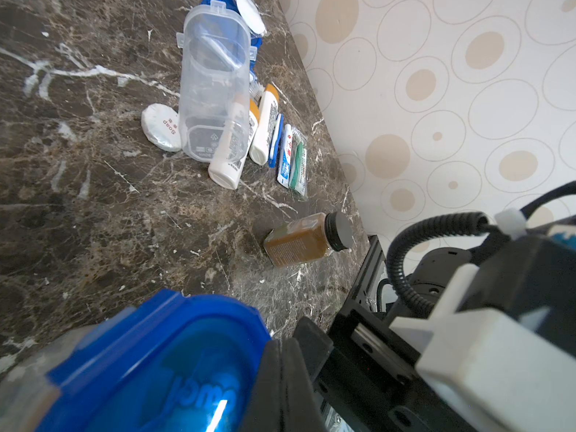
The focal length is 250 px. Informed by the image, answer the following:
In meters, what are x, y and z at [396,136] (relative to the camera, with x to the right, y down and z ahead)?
(0.263, -0.181, 0.606)

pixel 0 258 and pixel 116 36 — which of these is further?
pixel 116 36

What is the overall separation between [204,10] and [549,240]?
31.7 centimetres

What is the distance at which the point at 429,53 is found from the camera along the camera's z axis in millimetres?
530

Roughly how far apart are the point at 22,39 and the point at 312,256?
307 mm

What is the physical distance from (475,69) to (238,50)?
0.501 metres

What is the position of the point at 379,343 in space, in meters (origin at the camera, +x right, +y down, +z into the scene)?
(0.049, 0.064, 0.133)

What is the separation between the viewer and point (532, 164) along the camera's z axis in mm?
513

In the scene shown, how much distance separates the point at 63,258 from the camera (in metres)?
0.164

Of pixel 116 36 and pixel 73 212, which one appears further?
pixel 116 36

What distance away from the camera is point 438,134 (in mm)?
568

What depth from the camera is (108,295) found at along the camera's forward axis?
179mm

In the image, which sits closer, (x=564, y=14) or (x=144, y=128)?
(x=144, y=128)

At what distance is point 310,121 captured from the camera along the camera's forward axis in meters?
0.543

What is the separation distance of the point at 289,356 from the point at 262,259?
0.240 m

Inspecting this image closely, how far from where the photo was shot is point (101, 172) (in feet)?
0.641

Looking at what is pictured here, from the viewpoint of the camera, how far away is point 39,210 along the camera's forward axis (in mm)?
160

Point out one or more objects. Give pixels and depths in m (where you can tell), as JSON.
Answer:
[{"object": "round soap packet", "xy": [161, 126], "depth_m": 0.236}, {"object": "wrapped green toothbrush", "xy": [299, 163], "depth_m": 0.422}, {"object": "emptied clear jar", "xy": [214, 82]}, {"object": "blue clip lid", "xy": [159, 367]}, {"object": "small brown jar", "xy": [305, 240], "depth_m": 0.291}]
